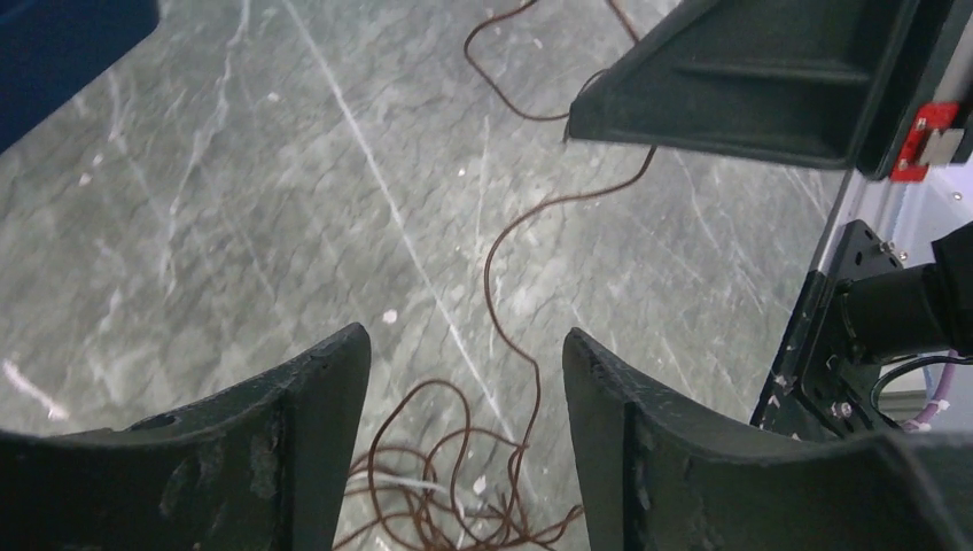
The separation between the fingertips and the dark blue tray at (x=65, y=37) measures 21 centimeters.
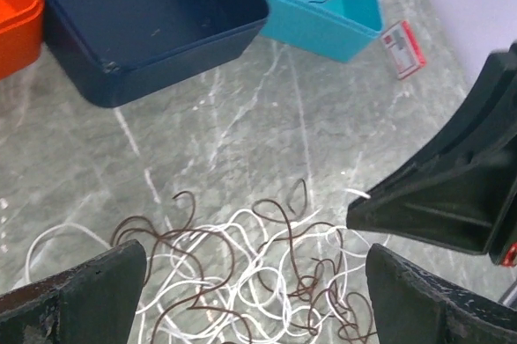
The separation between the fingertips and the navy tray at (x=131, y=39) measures 27 centimeters.
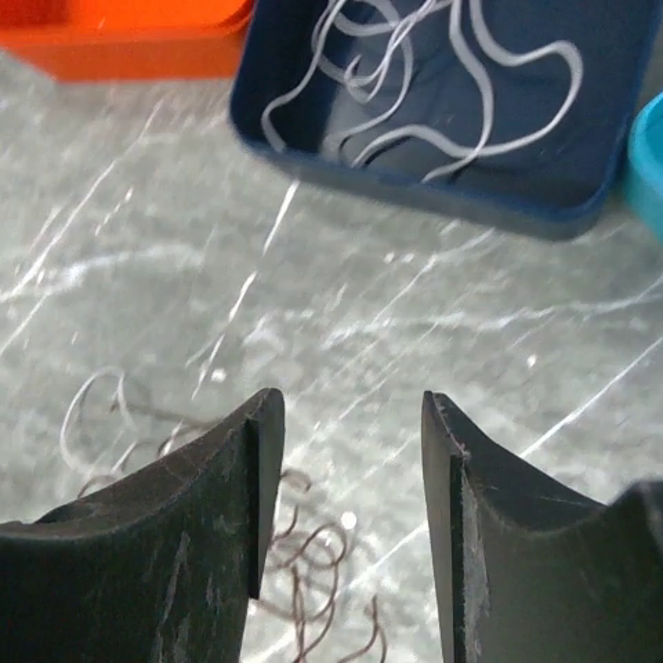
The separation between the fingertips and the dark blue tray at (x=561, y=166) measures 21 centimeters.
